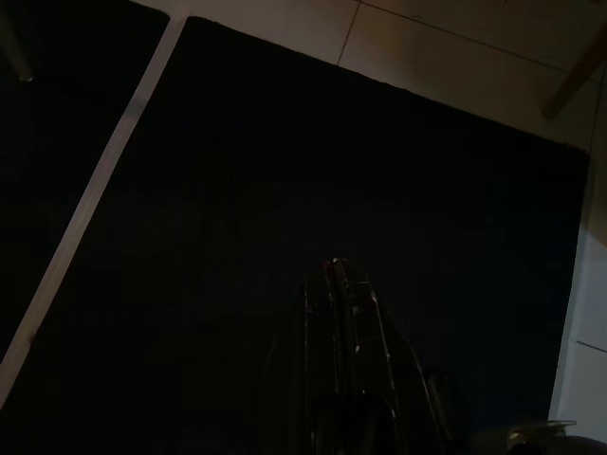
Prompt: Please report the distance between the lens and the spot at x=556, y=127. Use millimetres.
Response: I'd say 863 mm.

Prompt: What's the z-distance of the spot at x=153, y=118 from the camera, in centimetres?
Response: The depth is 76.5 cm.

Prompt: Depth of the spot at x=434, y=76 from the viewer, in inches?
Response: I'd estimate 34.1 in.

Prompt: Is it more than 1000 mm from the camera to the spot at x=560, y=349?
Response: nope

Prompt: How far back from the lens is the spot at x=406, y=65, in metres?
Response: The depth is 0.863 m.

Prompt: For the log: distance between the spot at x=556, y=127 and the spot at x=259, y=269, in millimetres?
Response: Just about 738 mm.

